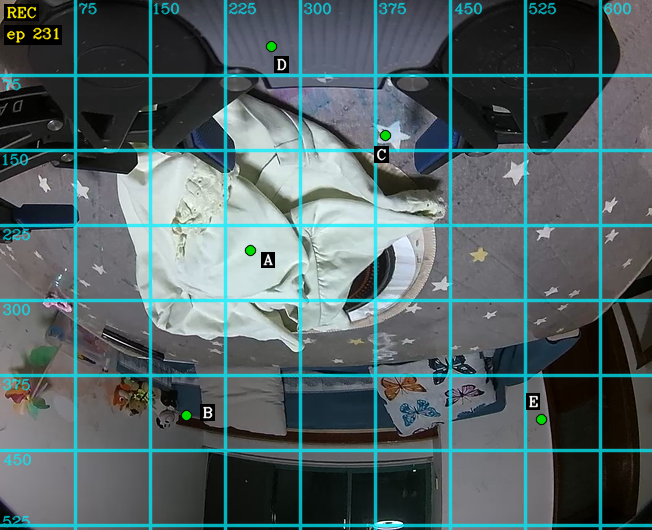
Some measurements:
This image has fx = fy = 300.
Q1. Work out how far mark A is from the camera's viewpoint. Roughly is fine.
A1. approximately 22 cm

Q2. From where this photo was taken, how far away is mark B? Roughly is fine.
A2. approximately 179 cm

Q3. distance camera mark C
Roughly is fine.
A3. approximately 18 cm

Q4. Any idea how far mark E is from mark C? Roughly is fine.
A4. approximately 216 cm

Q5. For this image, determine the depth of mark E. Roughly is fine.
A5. approximately 132 cm

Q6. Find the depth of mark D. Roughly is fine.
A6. approximately 5 cm

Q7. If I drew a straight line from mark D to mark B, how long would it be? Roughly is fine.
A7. approximately 237 cm

